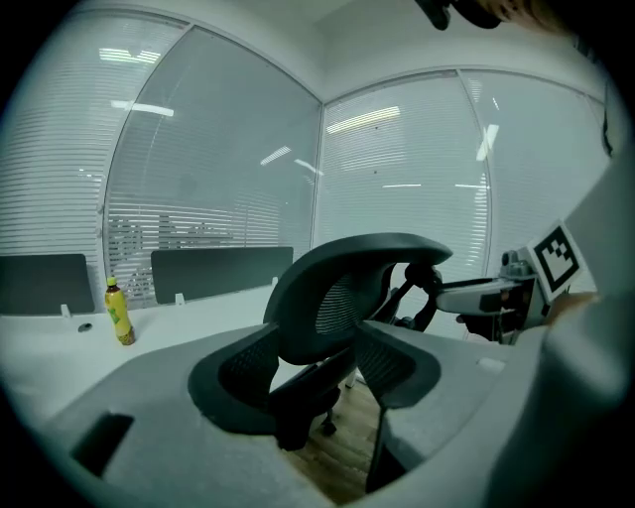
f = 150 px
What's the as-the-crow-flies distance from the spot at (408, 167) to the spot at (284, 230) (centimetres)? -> ~90.9cm.
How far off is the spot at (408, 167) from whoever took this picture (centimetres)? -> ~77.4cm.
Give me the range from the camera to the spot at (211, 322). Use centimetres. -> ~51.3cm.
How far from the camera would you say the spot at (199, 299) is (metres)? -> ~0.601m.
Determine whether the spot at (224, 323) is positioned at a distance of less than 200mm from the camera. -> No.
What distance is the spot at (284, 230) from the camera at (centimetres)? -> ~101.3cm.
